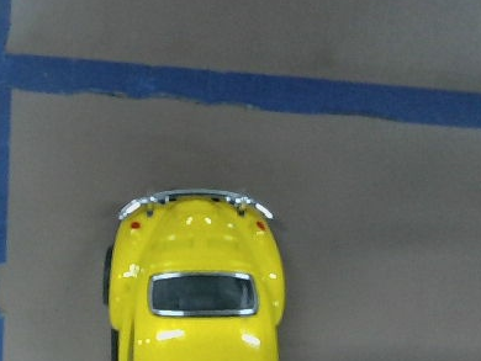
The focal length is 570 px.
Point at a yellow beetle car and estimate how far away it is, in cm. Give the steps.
Location: (194, 269)
Edge pixels: (116, 352), (276, 352)
Span in pixels = 276 - 116 = 160 px
Physical span ≈ 4.0 cm
Depth = focal length * physical span / span in pixels = 570 * 4.0 / 160 = 14.2 cm
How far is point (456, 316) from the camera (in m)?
0.17
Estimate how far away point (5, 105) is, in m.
0.16
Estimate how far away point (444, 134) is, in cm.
16.4
